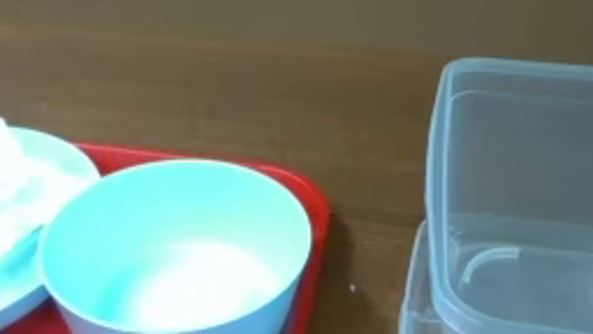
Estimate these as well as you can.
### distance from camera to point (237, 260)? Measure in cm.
38.6 cm

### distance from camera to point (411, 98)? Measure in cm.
55.6 cm

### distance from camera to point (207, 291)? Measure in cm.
37.6 cm

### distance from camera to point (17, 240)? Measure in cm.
39.2 cm

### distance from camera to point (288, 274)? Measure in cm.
35.7 cm

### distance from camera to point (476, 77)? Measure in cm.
35.8 cm

